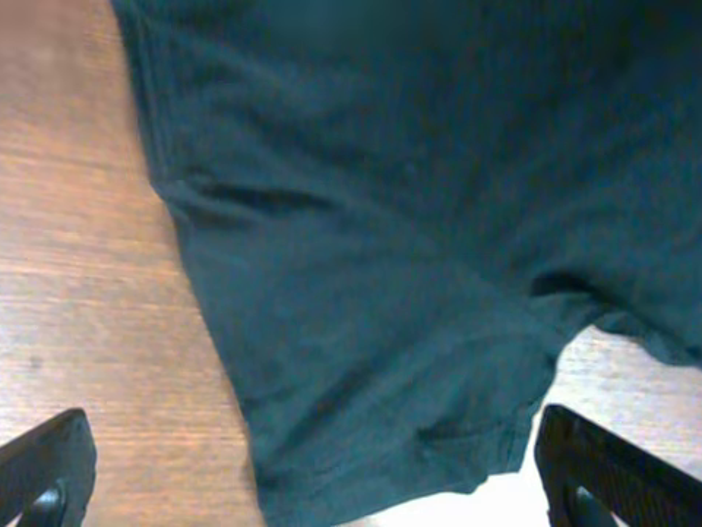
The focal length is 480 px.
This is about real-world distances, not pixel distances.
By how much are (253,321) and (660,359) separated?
0.654ft

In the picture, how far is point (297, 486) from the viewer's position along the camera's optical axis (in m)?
0.20

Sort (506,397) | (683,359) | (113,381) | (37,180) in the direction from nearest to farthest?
(37,180) → (113,381) → (506,397) → (683,359)

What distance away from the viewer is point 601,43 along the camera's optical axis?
190mm

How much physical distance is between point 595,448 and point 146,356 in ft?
0.50

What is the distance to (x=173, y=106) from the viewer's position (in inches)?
6.13

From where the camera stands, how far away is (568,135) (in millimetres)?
198

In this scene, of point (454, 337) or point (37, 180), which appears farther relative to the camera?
point (454, 337)

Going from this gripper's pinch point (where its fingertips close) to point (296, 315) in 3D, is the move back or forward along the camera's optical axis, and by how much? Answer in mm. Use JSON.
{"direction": "forward", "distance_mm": 92}

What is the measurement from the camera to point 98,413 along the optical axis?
0.581 ft

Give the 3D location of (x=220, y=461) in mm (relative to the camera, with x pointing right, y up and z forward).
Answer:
(-55, -83, 195)

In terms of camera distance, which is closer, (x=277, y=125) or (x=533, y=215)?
(x=277, y=125)

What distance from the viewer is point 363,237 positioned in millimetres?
186

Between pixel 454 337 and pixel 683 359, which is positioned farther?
pixel 683 359

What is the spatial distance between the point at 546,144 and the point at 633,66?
4.7cm

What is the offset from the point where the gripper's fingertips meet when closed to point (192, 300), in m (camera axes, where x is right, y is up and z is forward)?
(-0.053, 0.020, 0.080)

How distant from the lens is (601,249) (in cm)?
21.6

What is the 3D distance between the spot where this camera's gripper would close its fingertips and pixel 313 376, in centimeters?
10.1

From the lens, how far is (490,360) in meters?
0.21

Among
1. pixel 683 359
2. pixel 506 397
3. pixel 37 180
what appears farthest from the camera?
pixel 683 359

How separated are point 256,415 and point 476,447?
104 mm

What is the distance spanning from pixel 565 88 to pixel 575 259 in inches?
2.84

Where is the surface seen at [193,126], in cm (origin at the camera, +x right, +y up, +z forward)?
(-5.4, 4.7, 15.9)

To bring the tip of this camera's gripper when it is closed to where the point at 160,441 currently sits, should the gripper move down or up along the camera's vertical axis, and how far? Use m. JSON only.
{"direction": "down", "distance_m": 0.038}

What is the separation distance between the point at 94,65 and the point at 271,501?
0.18 m

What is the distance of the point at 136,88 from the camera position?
152 mm

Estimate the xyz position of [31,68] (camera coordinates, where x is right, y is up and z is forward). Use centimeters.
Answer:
(-10.2, 6.2, 14.3)
